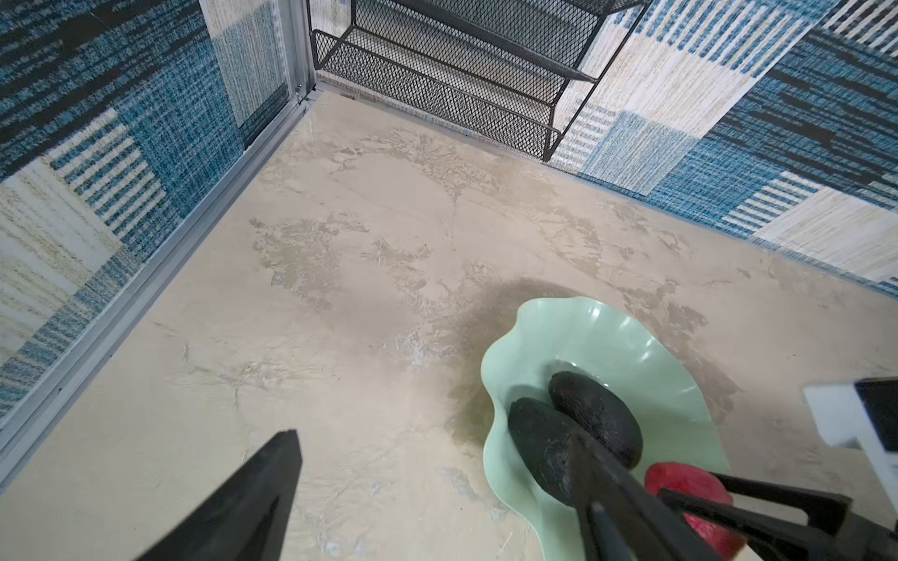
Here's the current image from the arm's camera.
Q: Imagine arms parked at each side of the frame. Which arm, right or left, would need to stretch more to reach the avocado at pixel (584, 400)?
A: Left.
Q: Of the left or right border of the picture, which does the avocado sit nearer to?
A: Right.
